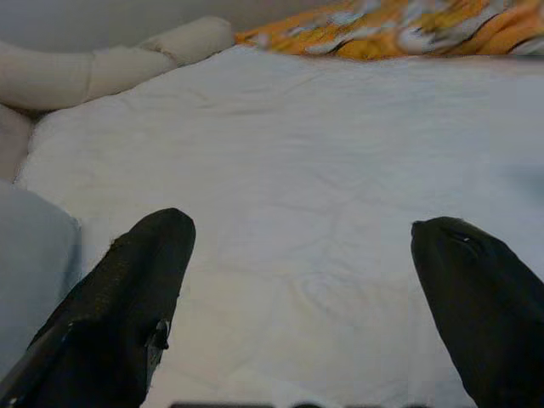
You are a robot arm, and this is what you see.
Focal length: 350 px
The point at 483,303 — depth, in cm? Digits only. 7.1
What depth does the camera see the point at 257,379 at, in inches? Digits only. 10.9
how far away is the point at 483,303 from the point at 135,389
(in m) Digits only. 0.071
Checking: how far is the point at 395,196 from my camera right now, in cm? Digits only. 40.4
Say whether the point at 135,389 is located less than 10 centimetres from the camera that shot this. yes
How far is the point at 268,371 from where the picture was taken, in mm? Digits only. 281
